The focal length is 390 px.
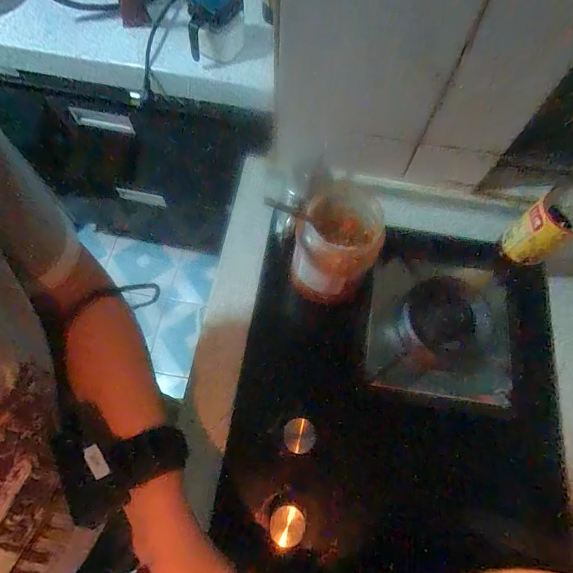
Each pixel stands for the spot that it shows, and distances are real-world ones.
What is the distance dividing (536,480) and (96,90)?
934mm

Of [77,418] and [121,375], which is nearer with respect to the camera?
[77,418]

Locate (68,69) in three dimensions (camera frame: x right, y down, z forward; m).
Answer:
(-0.397, -0.396, 0.717)

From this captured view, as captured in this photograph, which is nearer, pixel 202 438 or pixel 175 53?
pixel 202 438

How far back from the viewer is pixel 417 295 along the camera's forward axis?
1.773ft

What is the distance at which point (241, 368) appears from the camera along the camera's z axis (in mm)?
546

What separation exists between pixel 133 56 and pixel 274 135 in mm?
273

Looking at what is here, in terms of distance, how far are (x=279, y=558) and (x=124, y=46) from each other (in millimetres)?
809

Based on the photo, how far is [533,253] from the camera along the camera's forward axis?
21.47 inches

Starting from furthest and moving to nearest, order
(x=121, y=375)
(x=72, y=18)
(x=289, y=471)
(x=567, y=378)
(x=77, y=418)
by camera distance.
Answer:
(x=72, y=18) > (x=567, y=378) > (x=289, y=471) > (x=121, y=375) > (x=77, y=418)

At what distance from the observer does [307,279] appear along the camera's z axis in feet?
1.67

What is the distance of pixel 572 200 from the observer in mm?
552

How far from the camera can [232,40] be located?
72.8 centimetres

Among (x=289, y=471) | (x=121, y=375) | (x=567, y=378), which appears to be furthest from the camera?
(x=567, y=378)

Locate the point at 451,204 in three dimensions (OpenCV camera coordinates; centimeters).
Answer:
(27.0, -13.3, 64.0)

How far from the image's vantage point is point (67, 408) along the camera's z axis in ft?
1.01

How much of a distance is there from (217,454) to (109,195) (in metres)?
0.75

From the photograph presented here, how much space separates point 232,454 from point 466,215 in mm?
515

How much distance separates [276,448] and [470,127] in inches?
19.58

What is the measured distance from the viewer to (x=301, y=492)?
1.583 ft

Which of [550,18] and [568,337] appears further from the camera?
[568,337]

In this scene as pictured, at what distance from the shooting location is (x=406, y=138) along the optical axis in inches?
22.36

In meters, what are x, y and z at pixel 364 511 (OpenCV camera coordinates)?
(0.095, 0.274, 0.479)
